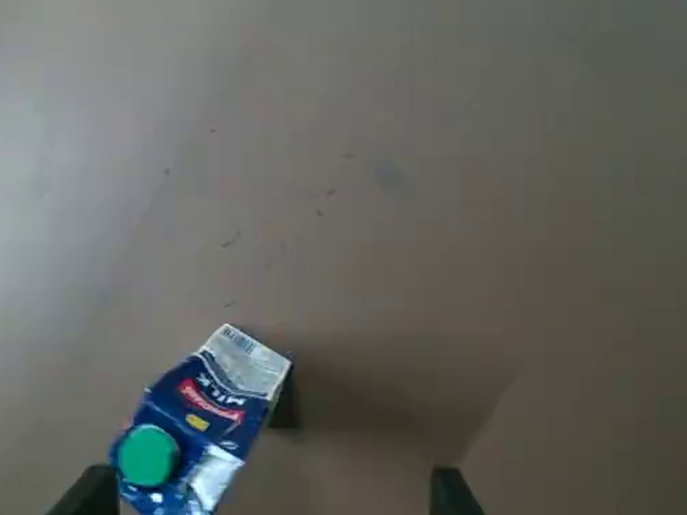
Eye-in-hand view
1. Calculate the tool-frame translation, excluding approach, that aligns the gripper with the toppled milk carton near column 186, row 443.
left by 6.0 centimetres; down by 4.9 centimetres
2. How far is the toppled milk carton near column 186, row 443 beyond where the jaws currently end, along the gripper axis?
13.7 centimetres
